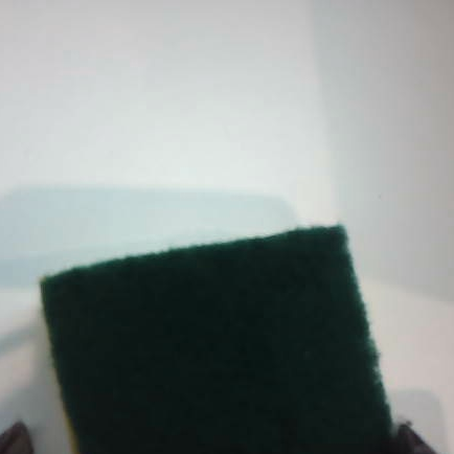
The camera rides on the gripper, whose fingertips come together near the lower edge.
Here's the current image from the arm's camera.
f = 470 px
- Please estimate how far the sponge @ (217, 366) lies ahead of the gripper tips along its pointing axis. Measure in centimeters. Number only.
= 0.9
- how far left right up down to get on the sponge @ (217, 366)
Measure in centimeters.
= right 0.1 / up 1.2
